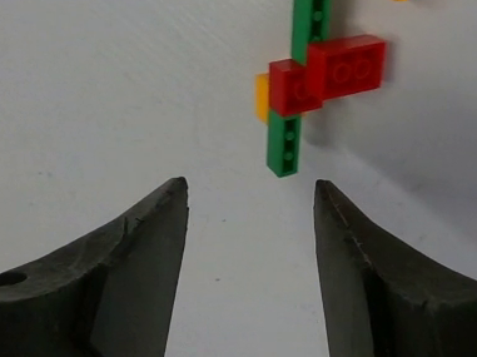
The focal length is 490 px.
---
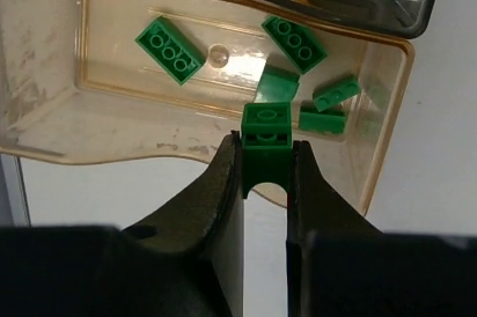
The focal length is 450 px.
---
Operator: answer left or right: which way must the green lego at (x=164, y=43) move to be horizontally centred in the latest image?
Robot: right
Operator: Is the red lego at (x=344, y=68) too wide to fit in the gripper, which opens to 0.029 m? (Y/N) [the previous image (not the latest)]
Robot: N
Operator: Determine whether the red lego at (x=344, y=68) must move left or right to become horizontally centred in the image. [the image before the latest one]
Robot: left
